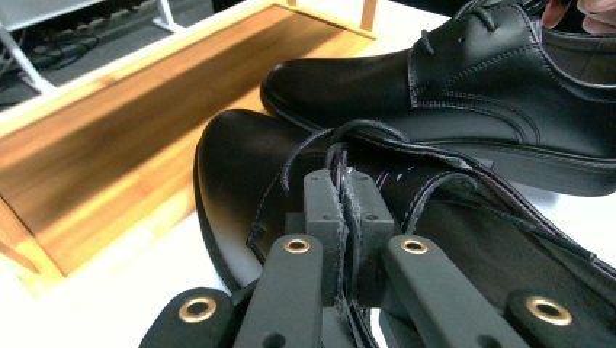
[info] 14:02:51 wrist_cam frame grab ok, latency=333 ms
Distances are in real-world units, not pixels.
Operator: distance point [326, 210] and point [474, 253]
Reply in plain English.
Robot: Going straight from point [326, 210] to point [474, 253] covers 2.2 inches.
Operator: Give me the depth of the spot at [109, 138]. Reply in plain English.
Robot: By my estimate, the spot at [109, 138] is 12.1 inches from the camera.
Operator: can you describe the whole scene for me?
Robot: a pair of black lace-up dress shoes is on a white surface, with a dark gripper reaching in from the bottom and its fingers together around a lace. a light wooden frame or box runs along the left side, and someone's fingers are touching the shoe at the top right. there's a dark floor with some cables in the top left corner.
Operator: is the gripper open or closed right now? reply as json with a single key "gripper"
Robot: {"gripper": "closed"}
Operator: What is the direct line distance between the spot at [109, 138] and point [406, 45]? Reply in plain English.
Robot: The direct distance between the spot at [109, 138] and point [406, 45] works out to 14.8 inches.
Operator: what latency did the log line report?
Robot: 333 ms
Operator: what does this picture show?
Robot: a gripper pinching a lace on one of two black dress shoes, next to a wooden frame on a white surface.
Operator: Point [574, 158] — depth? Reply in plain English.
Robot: In this image, the depth of point [574, 158] is roughly 7.1 inches.
